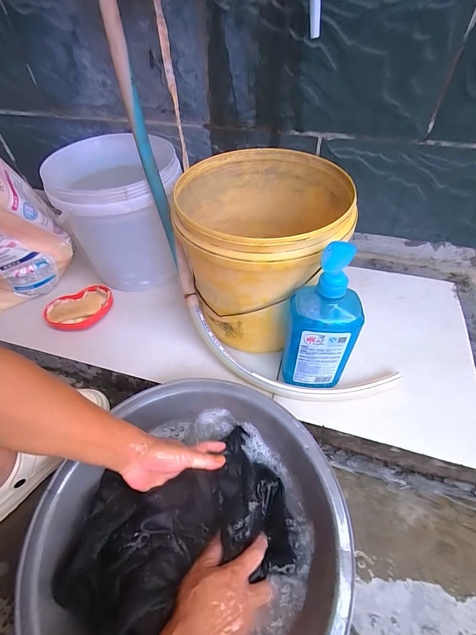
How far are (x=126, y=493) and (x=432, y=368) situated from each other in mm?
510

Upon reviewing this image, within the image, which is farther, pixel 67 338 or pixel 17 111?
pixel 17 111

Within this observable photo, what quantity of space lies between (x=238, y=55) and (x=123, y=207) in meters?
0.294

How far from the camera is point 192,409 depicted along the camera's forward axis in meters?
0.470

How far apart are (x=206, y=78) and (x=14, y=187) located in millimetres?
392

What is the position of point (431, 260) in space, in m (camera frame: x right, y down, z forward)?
(0.418, -0.123, 0.657)

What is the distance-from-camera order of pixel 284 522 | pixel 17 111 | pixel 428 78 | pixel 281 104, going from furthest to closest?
pixel 17 111 > pixel 281 104 > pixel 428 78 > pixel 284 522

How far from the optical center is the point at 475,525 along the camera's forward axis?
0.419 meters

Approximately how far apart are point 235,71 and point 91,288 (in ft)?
1.546

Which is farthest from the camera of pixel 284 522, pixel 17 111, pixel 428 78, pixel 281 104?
pixel 17 111

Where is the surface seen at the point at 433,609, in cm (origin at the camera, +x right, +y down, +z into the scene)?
(23.8, 35.5, 37.0)

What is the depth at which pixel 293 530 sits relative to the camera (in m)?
0.385

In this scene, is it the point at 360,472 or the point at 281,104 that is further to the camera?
the point at 281,104

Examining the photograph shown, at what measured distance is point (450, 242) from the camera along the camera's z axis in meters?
0.620

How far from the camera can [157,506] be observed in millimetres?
379

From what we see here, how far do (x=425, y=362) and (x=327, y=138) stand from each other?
1.433 ft

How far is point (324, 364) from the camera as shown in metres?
0.444

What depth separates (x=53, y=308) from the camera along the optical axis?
0.603 meters

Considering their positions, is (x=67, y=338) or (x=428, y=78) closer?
(x=428, y=78)

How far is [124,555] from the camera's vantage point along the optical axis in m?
0.359

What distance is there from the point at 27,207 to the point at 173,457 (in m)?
0.507

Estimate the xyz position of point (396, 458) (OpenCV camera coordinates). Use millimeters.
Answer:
(239, 212, 457)

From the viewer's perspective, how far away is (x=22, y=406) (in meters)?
0.294
